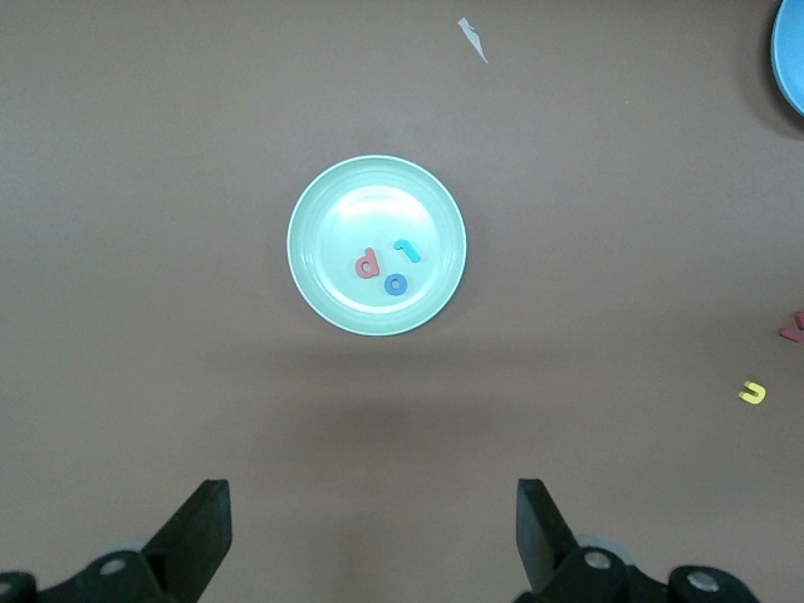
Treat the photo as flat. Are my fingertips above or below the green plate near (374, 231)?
In the photo, the fingertips are below the green plate near (374, 231).

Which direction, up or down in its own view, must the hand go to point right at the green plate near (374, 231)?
In the picture, up.

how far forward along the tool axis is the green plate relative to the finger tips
39.9 centimeters from the fingertips.

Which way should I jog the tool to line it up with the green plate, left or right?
The green plate? left.

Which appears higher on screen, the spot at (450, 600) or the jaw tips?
In the photo, the jaw tips appear higher than the spot at (450, 600).

